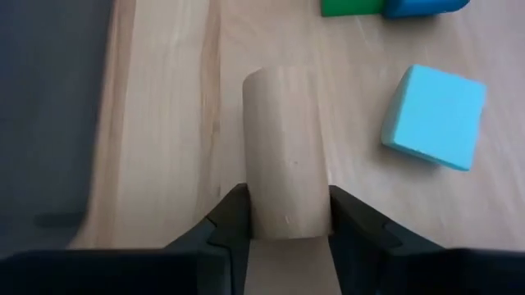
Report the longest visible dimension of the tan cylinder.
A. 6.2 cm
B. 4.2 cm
A
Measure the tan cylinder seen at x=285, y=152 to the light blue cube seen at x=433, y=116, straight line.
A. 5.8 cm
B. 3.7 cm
A
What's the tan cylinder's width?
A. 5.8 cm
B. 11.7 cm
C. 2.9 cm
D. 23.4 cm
C
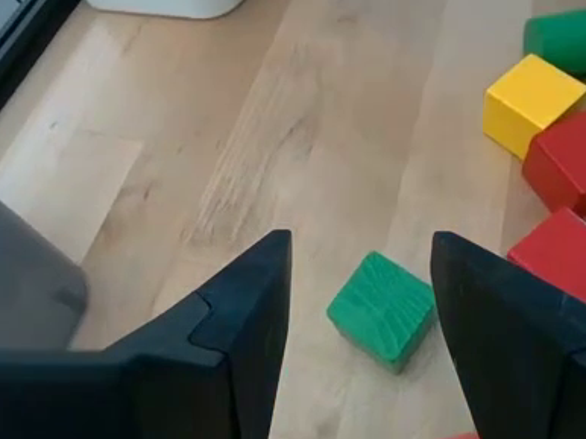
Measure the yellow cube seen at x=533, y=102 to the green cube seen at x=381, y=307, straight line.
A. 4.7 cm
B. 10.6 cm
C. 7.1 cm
B
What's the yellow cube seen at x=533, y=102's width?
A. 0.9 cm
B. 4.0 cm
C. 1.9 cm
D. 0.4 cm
B
